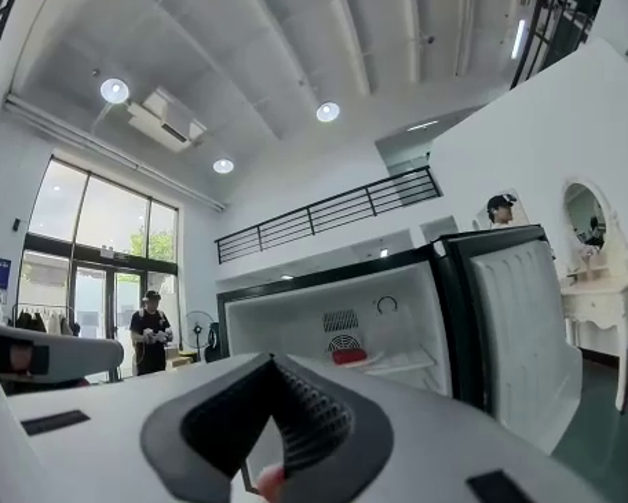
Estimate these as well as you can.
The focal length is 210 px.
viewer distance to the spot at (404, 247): 473cm.
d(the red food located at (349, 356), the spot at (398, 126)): 546cm.
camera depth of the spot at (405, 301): 48cm.
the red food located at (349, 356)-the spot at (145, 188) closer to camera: The red food located at (349, 356).
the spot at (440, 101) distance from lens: 412cm.
